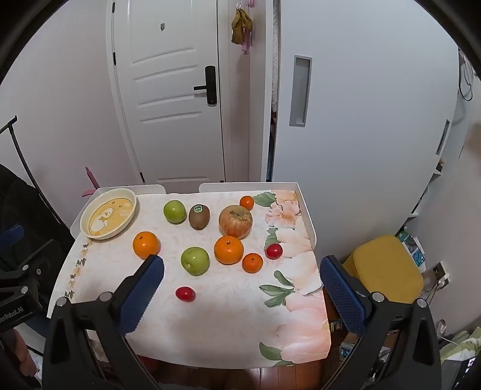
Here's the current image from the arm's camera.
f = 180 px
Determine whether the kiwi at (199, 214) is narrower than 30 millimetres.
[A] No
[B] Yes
[A] No
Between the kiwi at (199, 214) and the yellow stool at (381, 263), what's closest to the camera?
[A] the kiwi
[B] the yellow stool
[A] the kiwi
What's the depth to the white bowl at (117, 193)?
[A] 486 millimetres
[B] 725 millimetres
[A] 486 millimetres
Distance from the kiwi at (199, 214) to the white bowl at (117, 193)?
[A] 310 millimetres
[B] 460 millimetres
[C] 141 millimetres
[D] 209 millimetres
[A] 310 millimetres
